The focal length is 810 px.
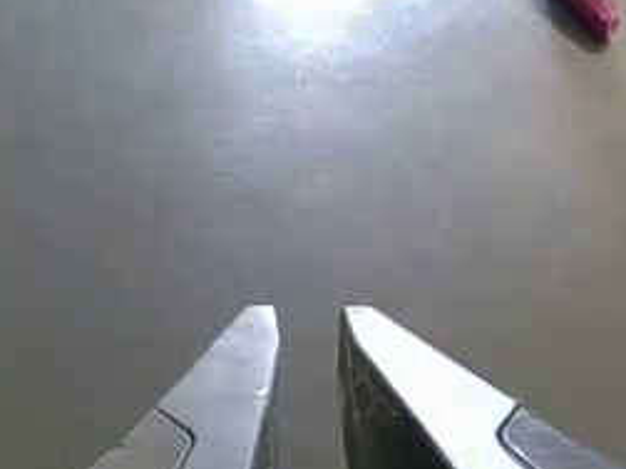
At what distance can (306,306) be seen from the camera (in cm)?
22.1

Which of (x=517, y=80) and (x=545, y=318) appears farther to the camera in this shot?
(x=517, y=80)

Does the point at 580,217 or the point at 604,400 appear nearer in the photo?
the point at 604,400

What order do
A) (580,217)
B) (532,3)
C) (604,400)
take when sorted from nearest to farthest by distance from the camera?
(604,400) < (580,217) < (532,3)

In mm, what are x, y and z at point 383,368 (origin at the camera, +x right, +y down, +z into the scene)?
(7, 14, 86)

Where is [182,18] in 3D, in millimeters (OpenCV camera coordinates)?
(-50, -82, 303)

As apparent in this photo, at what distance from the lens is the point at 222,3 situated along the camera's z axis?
314 millimetres

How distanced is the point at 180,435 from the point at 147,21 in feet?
0.830

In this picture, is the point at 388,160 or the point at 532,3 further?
the point at 532,3

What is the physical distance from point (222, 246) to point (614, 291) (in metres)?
0.118

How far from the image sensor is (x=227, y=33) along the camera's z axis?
301mm

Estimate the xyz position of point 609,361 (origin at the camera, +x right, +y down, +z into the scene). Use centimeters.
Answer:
(8.1, 3.5, 22.8)

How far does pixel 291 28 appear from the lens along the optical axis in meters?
0.310

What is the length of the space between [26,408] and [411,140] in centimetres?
15.6

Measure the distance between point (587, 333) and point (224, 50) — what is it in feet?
0.515

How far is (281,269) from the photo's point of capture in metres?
0.229

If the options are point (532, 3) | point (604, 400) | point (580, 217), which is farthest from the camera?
point (532, 3)

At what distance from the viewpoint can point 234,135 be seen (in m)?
0.263

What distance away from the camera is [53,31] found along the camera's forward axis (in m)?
0.283

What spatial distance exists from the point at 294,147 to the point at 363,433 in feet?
0.593

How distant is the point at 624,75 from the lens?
0.330 meters

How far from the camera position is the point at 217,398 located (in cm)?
7.7

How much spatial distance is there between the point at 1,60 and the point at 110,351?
12.4cm
